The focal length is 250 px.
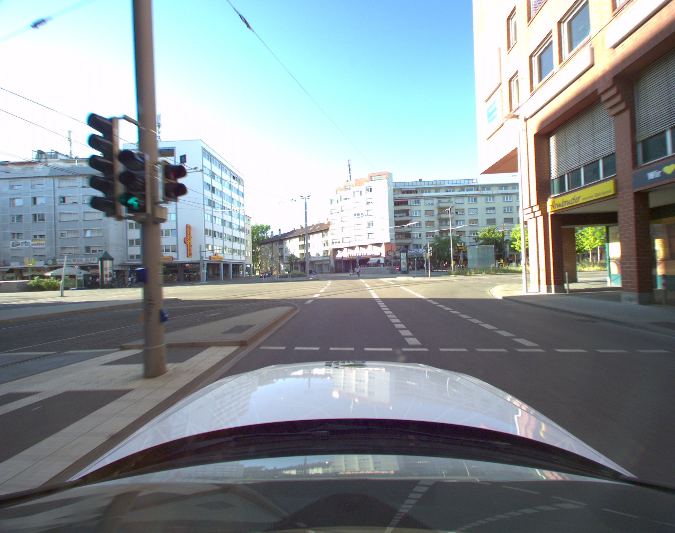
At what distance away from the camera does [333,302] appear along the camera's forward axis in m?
11.1

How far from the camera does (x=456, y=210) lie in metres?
62.5

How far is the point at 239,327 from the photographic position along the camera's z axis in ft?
20.2

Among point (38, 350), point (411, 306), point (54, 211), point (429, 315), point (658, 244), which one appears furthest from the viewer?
point (54, 211)

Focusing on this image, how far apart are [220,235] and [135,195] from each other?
52.0 meters

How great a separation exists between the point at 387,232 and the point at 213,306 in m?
51.6

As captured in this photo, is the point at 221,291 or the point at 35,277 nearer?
the point at 221,291

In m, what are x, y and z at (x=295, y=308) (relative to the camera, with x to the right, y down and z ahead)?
(-1.76, 1.62, 9.58)

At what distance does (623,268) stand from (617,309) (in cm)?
202

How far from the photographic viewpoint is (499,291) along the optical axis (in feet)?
42.8

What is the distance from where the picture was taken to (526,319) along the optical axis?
23.6 ft

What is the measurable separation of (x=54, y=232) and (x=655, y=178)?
220 feet

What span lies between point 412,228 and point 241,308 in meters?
57.4

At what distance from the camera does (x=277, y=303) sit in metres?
11.4

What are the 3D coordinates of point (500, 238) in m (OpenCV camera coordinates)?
(31.18, -5.16, 49.64)

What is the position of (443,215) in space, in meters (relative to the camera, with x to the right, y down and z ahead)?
(24.53, -11.86, 60.99)

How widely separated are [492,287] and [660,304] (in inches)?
319

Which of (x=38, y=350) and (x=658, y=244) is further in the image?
(x=658, y=244)

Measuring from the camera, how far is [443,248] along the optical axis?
159 ft

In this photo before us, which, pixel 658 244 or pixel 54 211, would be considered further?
pixel 54 211

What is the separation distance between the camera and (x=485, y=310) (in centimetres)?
873

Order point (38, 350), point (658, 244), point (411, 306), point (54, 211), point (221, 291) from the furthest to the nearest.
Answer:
point (54, 211), point (221, 291), point (658, 244), point (411, 306), point (38, 350)

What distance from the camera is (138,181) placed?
11.1 ft
